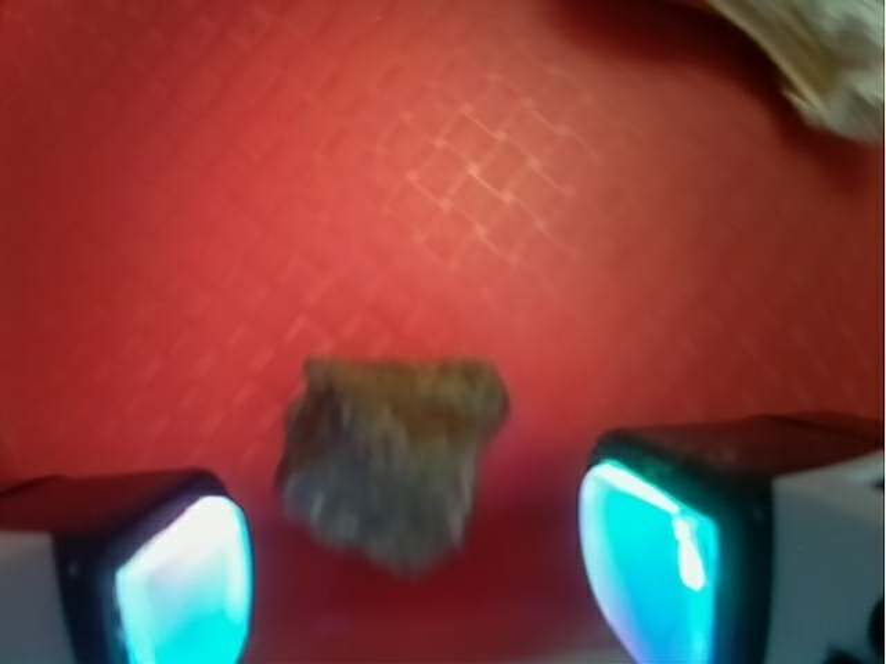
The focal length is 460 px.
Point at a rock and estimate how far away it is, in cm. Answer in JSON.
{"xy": [395, 473], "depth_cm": 8.0}
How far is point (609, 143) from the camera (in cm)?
8.4
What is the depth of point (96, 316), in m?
0.089
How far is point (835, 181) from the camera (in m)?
0.081
